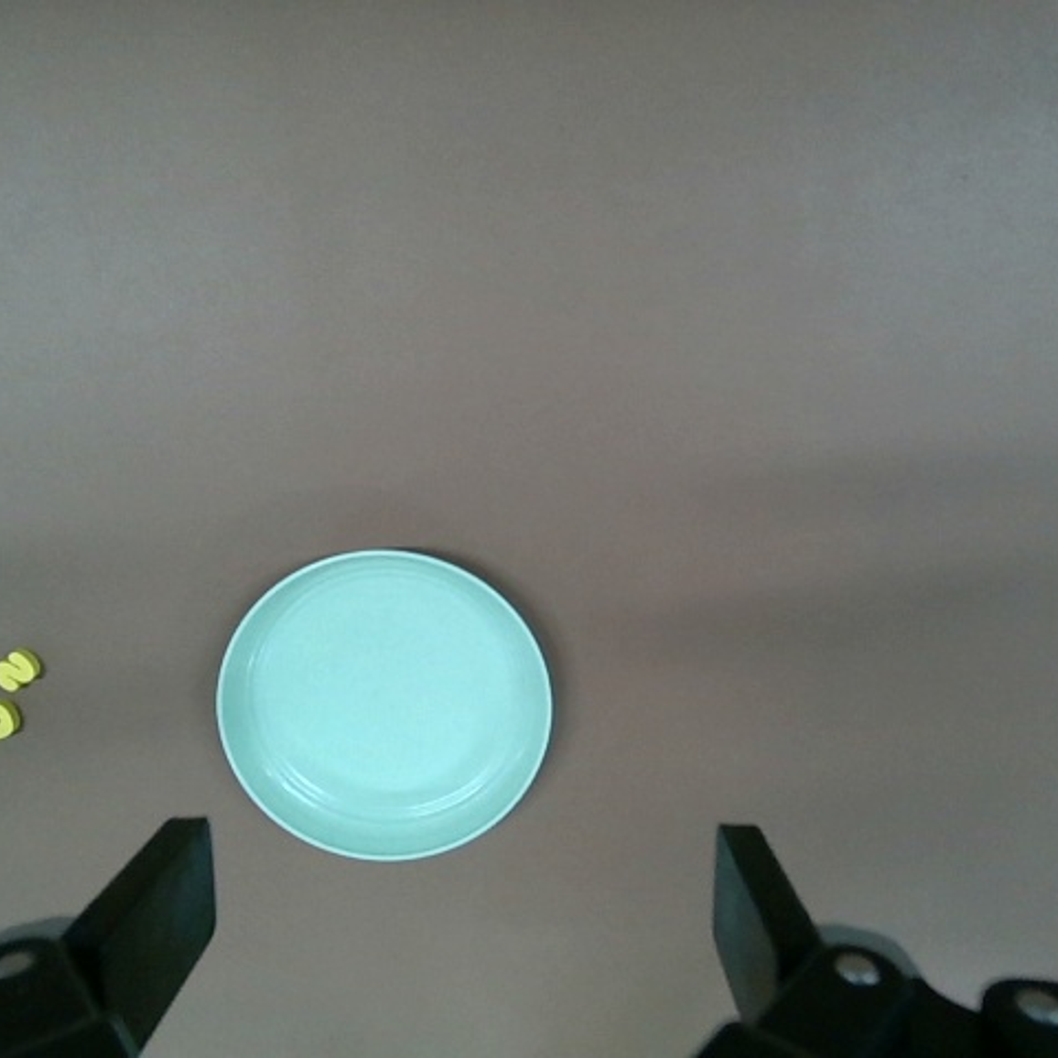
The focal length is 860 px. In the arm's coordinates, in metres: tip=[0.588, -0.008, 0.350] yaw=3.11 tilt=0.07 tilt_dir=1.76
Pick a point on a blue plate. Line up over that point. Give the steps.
Blue plate: pixel (382, 682)
Spot straight below the gripper: (493, 521)
Error right in the picture ≈ -0.071 m
Error up in the picture ≈ -0.099 m
Picture right, in the arm's axes = (cos(yaw), sin(yaw)) = (cos(3.11), sin(3.11)) = (-1.000, 0.032)
Picture up, in the arm's axes = (-sin(yaw), cos(yaw)) = (-0.032, -1.000)
Move = error right · picture right + error up · picture up = -0.071 · (-1.000, 0.032) + (-0.099) · (-0.032, -1.000) = (0.074, 0.097) m
Target = tip + move = (0.588, -0.008) + (0.074, 0.097) = (0.662, 0.089) m
Length of the move = √(0.074² + 0.097²) = 0.122 m
Lined up already (within 0.02 m)? 0.122 ≥ 0.02, so no
